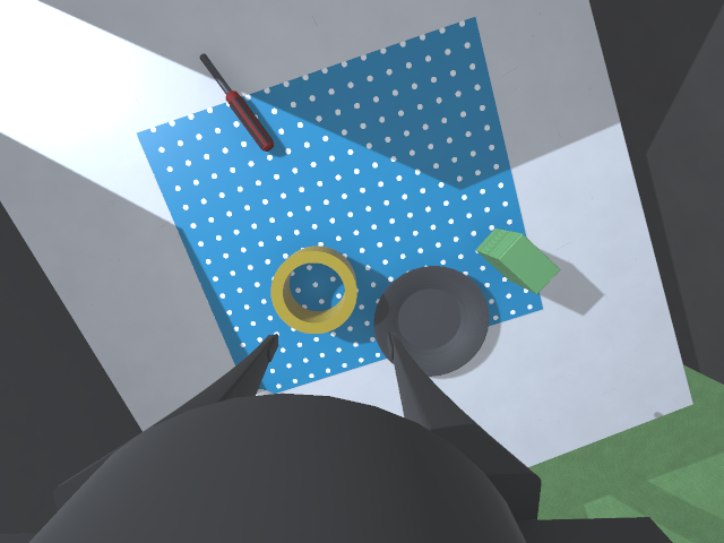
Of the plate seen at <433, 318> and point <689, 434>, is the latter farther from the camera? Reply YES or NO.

YES

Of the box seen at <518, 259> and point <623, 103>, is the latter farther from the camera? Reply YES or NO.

YES

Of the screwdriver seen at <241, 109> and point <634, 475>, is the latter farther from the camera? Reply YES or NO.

YES

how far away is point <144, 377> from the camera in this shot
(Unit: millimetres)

503 millimetres

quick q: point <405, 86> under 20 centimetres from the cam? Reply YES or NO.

NO

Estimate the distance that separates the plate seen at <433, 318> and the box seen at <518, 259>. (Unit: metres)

0.14 metres

